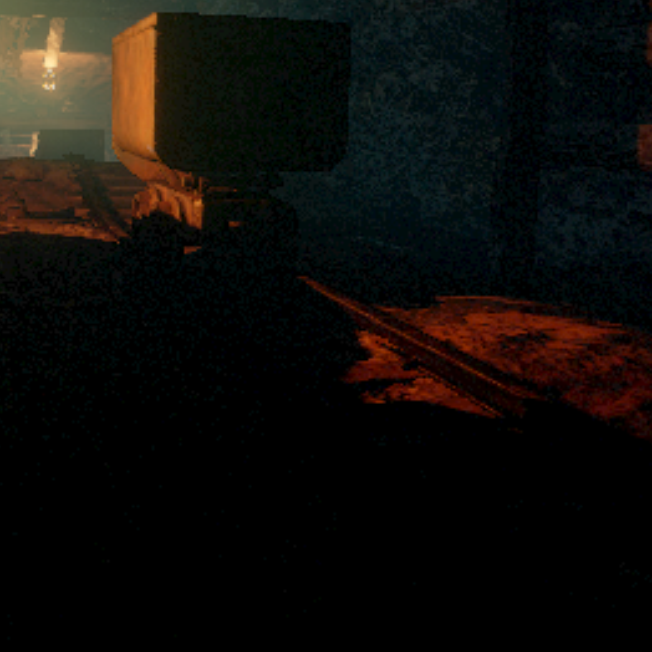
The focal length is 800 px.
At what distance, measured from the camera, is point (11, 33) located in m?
12.5

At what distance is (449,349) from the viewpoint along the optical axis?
124 inches

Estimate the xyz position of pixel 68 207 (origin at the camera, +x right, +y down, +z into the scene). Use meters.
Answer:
(-2.37, -1.07, 7.04)

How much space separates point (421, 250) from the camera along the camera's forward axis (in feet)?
21.0

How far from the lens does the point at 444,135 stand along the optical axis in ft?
23.7

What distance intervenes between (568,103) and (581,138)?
3.68 feet

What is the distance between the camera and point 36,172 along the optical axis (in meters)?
7.20

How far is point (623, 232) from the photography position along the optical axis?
5.70m

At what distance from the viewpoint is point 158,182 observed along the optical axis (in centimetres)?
494

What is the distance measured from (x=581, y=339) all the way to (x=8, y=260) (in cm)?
320

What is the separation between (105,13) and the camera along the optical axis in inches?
473

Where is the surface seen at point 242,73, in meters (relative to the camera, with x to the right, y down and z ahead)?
(-0.41, -1.25, 3.80)

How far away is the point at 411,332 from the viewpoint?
3371 millimetres

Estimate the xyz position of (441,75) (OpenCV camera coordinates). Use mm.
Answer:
(1035, -2260, 7149)
